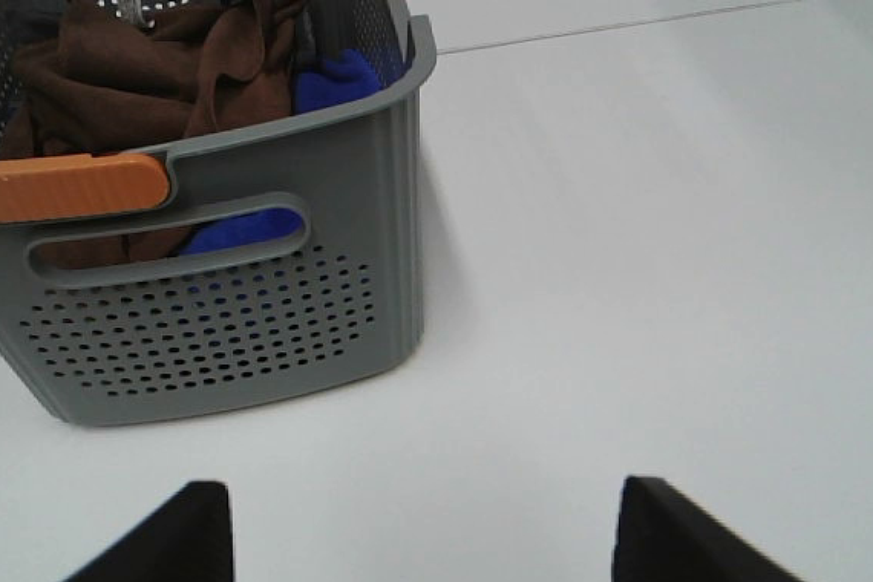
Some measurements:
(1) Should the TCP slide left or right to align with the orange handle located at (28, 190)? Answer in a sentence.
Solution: In the photo, the orange handle located at (28, 190) is found to the left of the gripper.
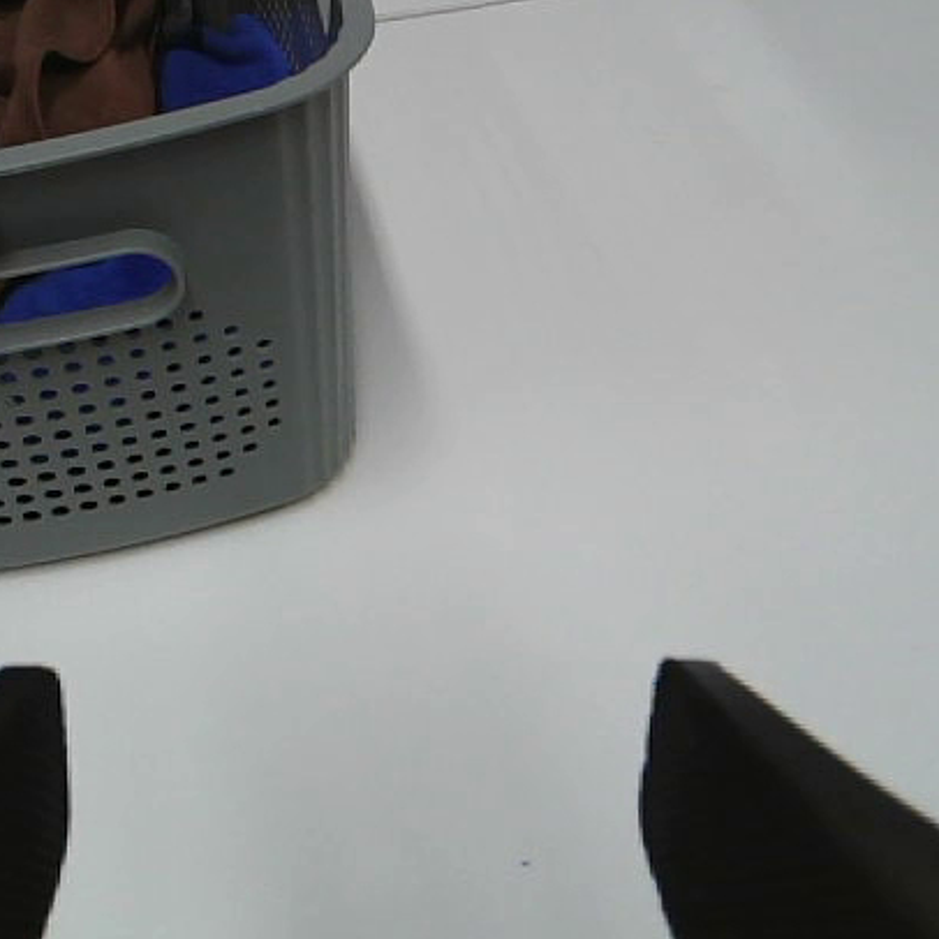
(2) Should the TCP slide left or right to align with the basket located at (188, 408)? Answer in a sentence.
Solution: In the photo, the basket located at (188, 408) is found to the left of the gripper.
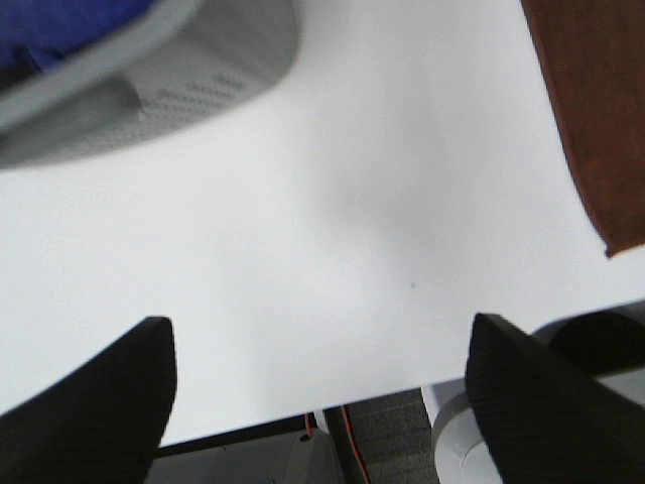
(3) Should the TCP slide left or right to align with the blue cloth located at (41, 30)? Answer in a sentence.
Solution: In the photo, the blue cloth located at (41, 30) is found to the left of the gripper.
